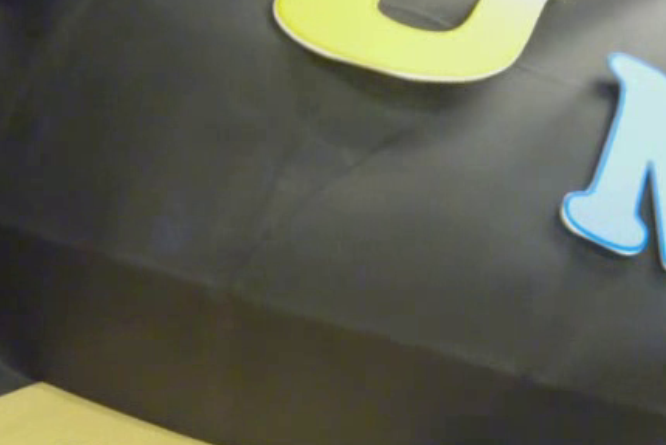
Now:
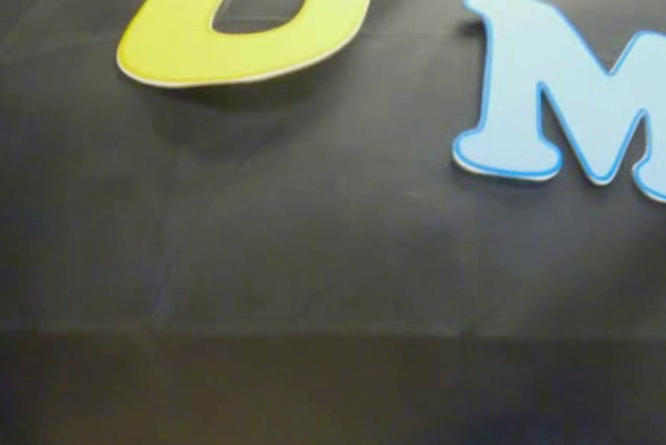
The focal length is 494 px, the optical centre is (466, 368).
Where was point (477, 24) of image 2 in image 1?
[613, 86]
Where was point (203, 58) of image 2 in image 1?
[360, 35]
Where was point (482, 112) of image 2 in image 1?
[595, 176]
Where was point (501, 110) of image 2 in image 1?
[611, 179]
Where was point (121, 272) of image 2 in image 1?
[211, 223]
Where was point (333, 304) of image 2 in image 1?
[413, 316]
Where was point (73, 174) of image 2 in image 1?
[189, 106]
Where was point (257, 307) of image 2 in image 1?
[341, 299]
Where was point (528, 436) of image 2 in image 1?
out of view
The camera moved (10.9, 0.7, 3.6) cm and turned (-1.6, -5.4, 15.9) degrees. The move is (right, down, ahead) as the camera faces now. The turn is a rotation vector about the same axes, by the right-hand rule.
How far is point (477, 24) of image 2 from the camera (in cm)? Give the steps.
Match in image 1: (613, 86)
Lens distortion: too large to triangulate
Depth by eye ~ 47.8 cm
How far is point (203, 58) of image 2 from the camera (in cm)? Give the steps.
Match in image 1: (360, 35)
Lens distortion: too large to triangulate
Depth by eye ~ 40.4 cm
